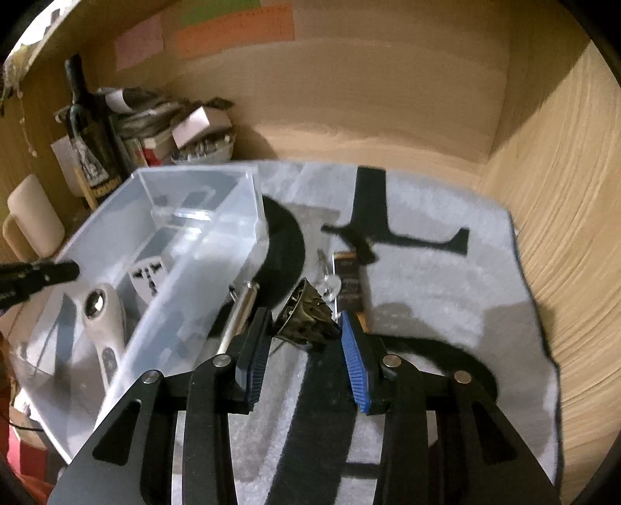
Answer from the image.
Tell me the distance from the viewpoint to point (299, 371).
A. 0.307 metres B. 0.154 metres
B

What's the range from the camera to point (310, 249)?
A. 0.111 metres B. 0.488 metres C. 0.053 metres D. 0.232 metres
D

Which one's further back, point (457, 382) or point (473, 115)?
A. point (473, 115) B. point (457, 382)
A

